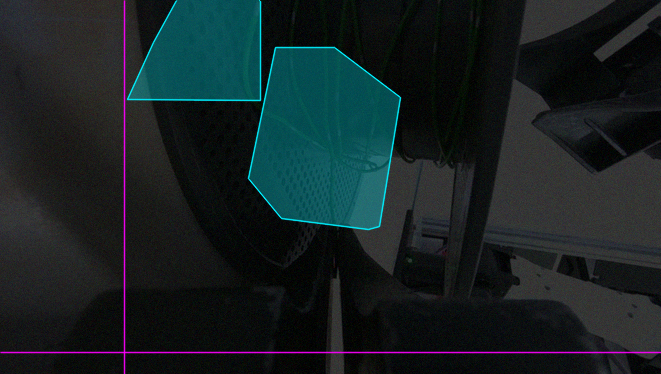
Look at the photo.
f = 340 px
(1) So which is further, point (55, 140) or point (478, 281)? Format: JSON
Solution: {"answer": "point (478, 281)"}
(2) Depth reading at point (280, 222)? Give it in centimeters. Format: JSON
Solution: {"answer_cm": 12.4}
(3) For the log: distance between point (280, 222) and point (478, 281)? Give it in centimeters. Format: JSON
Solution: {"answer_cm": 39.8}
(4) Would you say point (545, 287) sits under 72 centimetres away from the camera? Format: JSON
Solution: {"answer": true}
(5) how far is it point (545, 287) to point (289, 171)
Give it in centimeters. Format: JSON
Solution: {"answer_cm": 45.0}
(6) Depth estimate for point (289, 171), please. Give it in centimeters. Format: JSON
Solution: {"answer_cm": 12.5}
